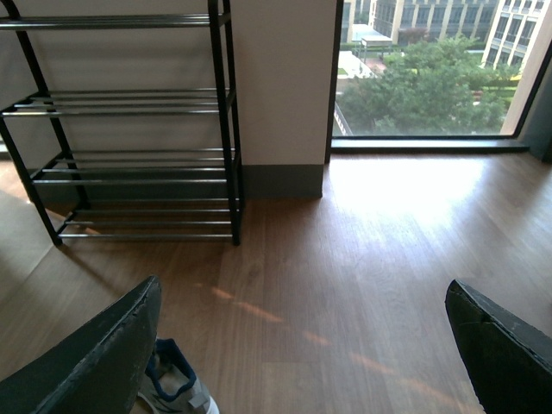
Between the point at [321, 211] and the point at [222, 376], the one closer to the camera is the point at [222, 376].
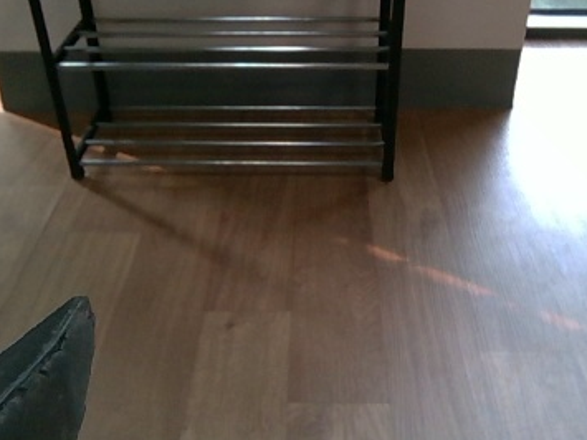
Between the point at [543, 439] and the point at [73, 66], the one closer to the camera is the point at [543, 439].
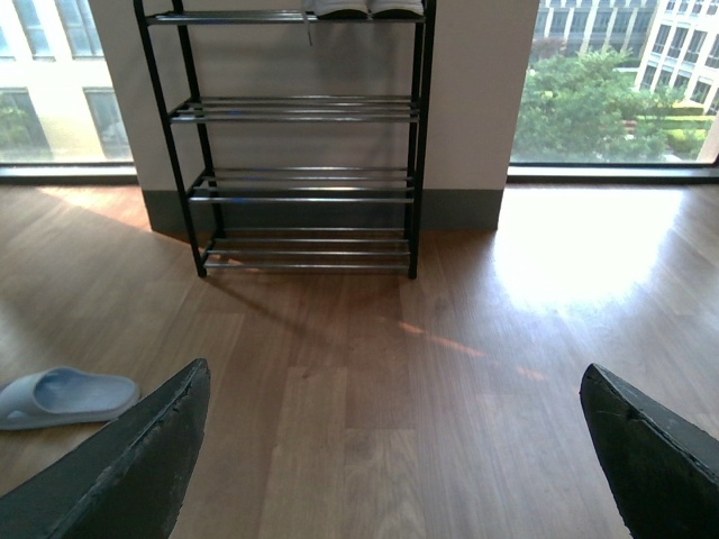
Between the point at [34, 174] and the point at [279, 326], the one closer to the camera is the point at [279, 326].
